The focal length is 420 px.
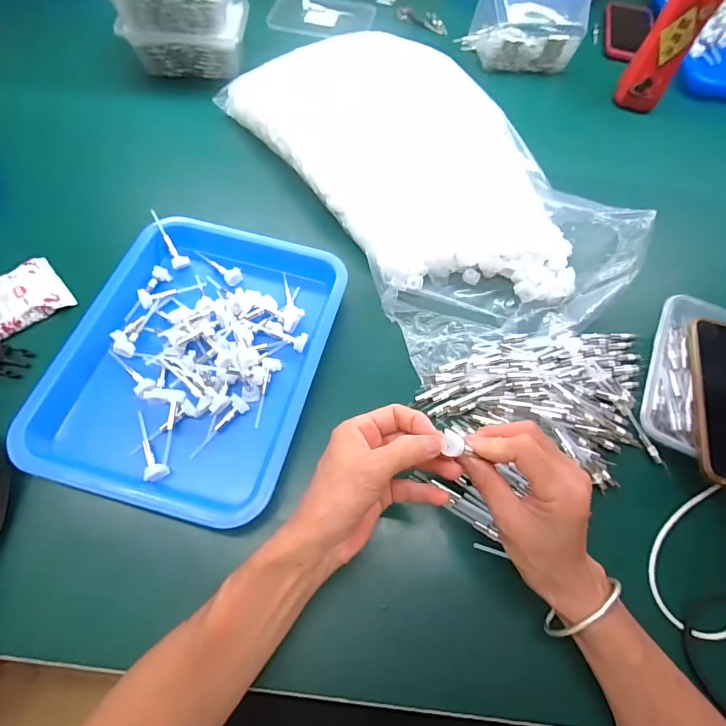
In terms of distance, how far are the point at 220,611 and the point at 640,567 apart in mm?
333

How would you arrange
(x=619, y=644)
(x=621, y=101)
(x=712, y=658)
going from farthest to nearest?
(x=621, y=101), (x=712, y=658), (x=619, y=644)

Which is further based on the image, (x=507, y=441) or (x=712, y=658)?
(x=712, y=658)

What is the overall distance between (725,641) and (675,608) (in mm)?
39

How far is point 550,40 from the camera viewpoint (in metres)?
0.643

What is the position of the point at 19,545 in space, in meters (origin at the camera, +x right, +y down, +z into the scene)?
(-0.273, 0.146, 0.336)

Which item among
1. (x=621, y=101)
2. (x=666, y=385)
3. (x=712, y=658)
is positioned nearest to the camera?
(x=712, y=658)

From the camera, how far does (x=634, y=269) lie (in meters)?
0.448

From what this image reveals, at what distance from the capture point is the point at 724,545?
1.160 ft

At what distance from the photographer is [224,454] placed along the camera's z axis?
0.378 meters

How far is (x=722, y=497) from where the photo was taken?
36.2cm

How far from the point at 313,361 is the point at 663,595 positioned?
1.140 ft

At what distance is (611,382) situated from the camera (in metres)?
0.415

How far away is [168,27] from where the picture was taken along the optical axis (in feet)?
1.856

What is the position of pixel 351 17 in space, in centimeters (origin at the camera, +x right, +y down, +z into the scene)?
(-2.0, -59.6, 73.1)

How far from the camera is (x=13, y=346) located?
41.1cm

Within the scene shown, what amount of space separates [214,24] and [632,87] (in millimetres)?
604

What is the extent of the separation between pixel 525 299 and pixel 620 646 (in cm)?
31.9

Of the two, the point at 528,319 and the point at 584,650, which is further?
the point at 528,319

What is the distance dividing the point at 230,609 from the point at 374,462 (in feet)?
0.420

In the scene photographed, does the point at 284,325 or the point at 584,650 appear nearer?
the point at 584,650

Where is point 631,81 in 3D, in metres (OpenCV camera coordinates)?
(0.397, -0.417, 0.627)

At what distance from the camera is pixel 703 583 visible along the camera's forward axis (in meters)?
0.344
